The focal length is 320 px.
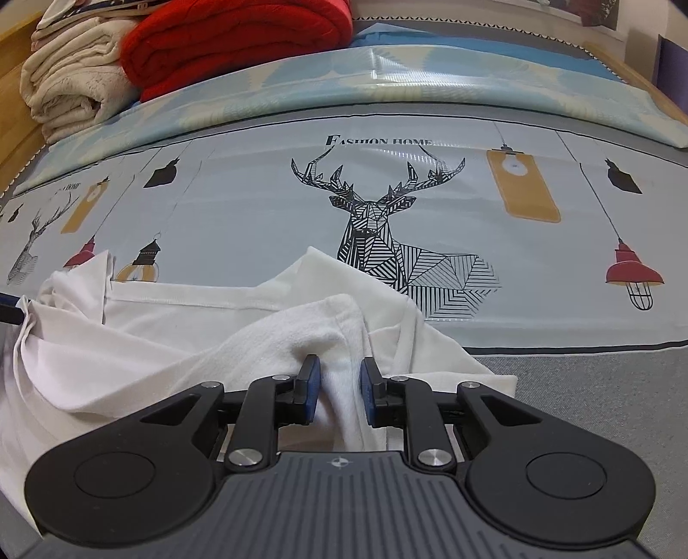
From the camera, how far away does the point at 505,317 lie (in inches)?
8.06

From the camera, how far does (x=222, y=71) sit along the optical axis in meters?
0.60

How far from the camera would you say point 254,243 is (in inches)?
10.91

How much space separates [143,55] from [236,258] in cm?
71.5

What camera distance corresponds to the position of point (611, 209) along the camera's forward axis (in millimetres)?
247

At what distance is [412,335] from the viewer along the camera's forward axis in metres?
0.19

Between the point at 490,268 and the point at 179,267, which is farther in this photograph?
the point at 179,267

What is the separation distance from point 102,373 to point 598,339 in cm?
36.2

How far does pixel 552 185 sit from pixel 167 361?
38.0 centimetres

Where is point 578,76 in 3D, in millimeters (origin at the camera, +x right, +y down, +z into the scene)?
(529, -473, 452)

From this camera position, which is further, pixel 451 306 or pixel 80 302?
pixel 80 302

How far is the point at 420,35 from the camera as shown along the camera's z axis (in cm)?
60.3

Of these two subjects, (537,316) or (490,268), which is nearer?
(537,316)

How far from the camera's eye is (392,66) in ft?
1.57

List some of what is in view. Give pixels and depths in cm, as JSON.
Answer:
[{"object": "grey bedding", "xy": [602, 379], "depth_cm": 16.4}, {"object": "red blanket", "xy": [232, 43], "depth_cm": 53.5}, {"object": "printed mat", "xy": [258, 207], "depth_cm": 30.6}]

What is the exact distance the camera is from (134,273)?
0.926ft

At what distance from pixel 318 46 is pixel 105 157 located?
1.645 ft

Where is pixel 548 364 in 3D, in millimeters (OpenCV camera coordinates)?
(139, 50, 180)
